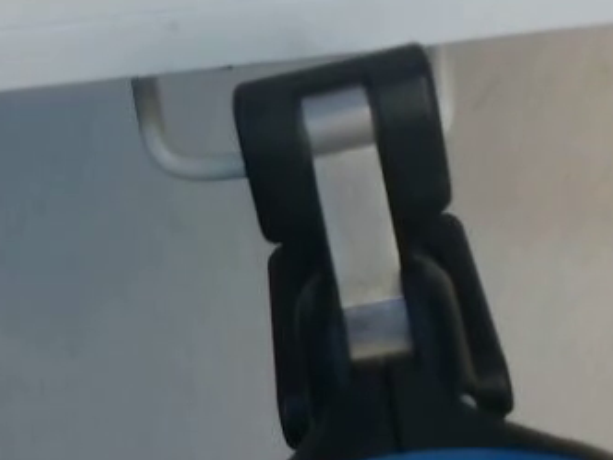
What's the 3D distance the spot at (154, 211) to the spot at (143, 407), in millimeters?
Somewhere around 115 millimeters.
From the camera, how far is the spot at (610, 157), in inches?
Maybe 21.3 inches.
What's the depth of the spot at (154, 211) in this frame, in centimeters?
The depth is 58.0 centimeters.
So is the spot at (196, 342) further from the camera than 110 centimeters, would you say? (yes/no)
No
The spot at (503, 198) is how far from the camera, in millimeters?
The depth is 553 millimeters.
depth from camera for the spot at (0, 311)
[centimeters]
Looks like 60.9 centimeters.
